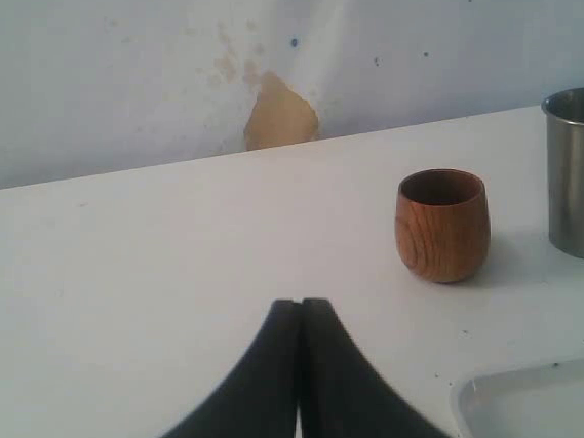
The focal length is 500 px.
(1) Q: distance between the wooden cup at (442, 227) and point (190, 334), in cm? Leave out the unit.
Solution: 21.4
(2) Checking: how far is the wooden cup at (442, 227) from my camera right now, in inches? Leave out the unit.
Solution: 14.9
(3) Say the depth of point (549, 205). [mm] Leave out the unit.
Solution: 425
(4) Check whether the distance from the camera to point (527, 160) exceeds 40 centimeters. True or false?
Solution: true
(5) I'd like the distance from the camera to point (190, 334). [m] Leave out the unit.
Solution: 0.410
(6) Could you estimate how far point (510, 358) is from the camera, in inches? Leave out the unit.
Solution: 13.6
